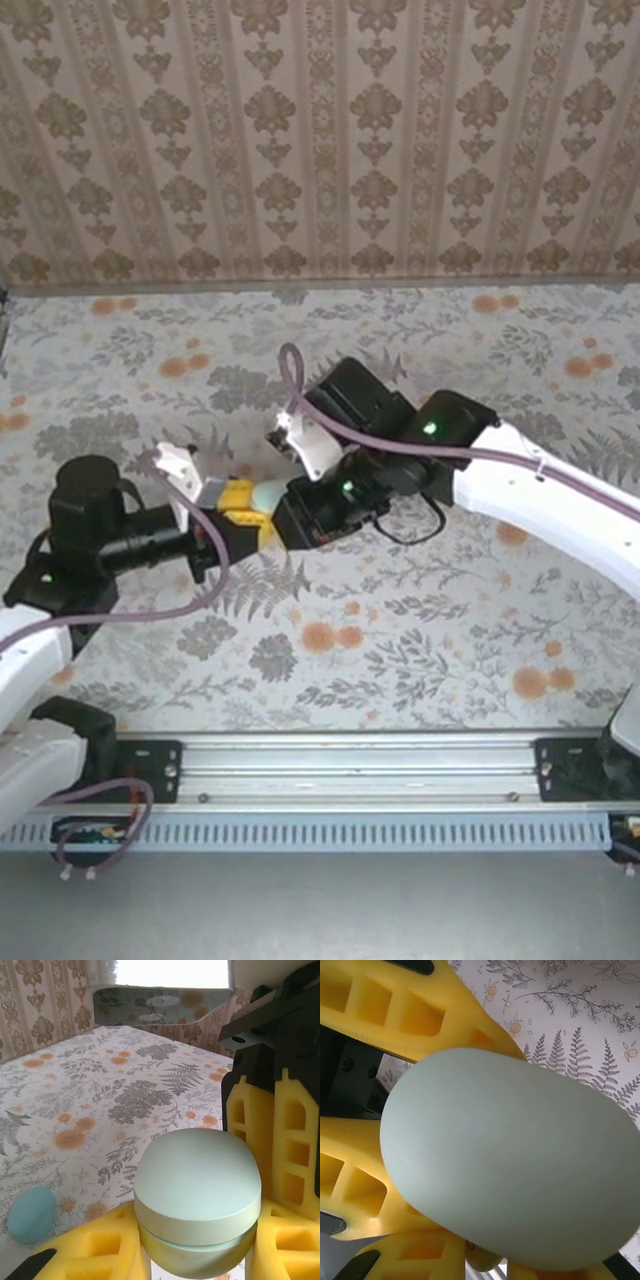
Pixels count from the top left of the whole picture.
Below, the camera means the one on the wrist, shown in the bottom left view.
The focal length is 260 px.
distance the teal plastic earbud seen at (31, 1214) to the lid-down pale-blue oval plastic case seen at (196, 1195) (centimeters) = 28.1
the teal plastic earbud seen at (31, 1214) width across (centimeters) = 4.5
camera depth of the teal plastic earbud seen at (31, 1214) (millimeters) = 276
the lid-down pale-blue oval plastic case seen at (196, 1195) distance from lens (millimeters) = 69
